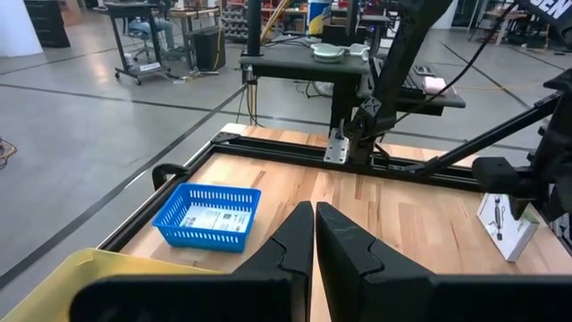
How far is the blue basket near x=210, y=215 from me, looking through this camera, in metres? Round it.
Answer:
0.53
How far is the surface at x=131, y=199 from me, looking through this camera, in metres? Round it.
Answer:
1.78
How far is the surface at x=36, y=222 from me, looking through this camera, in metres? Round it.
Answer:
1.60
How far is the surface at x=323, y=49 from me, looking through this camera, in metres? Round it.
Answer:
1.01
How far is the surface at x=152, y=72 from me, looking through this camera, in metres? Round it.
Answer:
3.61
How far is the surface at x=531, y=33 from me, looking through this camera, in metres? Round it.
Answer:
4.99
